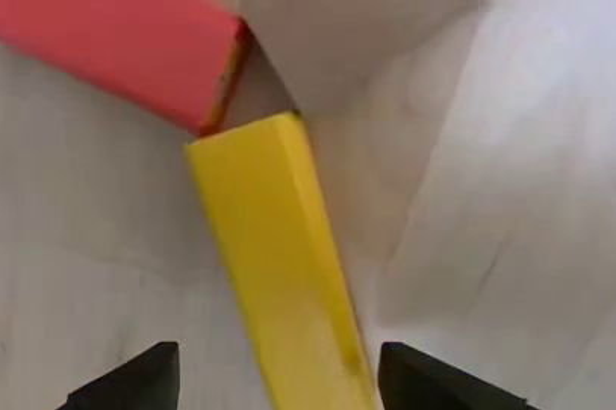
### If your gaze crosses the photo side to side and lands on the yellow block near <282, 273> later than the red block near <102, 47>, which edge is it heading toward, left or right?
Right.

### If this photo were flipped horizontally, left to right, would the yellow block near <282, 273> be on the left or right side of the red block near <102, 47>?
Left.

